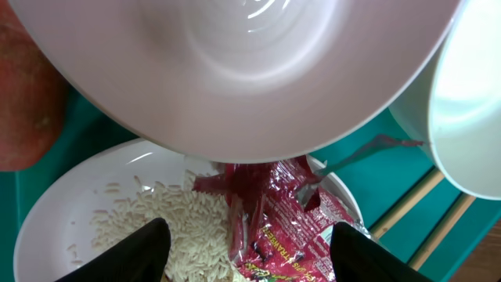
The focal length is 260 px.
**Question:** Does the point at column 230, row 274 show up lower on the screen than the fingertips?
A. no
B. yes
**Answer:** B.

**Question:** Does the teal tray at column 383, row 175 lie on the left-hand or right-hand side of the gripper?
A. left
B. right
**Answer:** B.

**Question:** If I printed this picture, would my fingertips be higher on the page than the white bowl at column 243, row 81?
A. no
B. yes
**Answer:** A.

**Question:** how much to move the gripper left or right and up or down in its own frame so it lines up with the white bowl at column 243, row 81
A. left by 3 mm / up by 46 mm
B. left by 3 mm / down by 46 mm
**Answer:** A.

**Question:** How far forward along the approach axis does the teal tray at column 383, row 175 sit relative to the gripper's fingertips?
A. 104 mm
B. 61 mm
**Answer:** B.

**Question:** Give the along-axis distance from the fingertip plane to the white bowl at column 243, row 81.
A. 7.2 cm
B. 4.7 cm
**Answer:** B.

